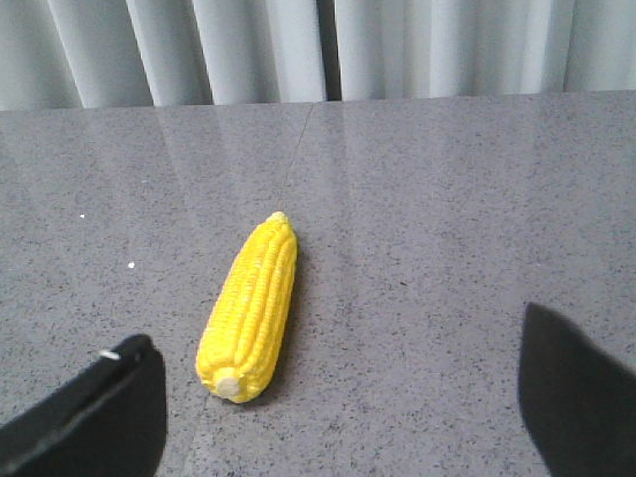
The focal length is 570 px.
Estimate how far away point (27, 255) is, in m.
0.509
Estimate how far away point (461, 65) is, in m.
0.711
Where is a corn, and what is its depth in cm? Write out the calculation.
Position in the image: (252, 304)
Edges: (219, 294), (288, 317)
Size in the image = √((288 - 219)² + (317 - 294)²) = 73 px
True size ≈ 4.9 cm
Depth = focal length × true size / size in the image = 570 × 4.9 / 73 = 38.3 cm
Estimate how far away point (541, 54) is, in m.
0.686
